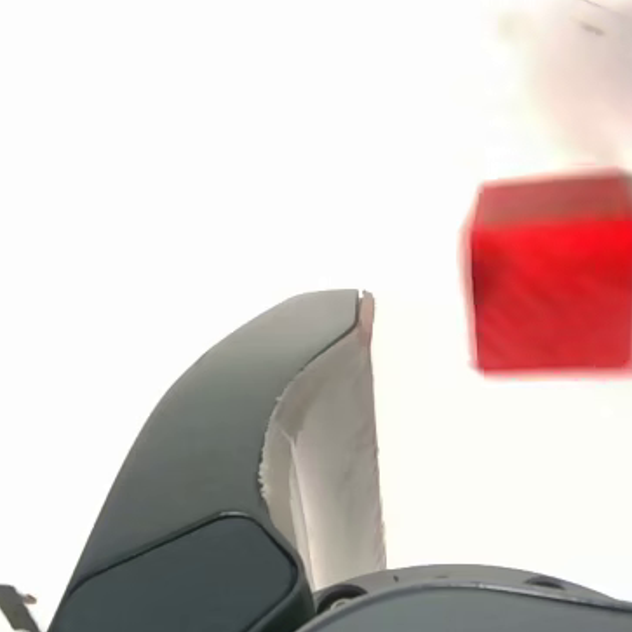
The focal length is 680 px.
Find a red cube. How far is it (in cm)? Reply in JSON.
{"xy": [558, 274], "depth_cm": 16.1}
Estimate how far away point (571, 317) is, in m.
0.165
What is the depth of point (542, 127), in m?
0.182
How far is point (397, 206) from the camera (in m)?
0.201
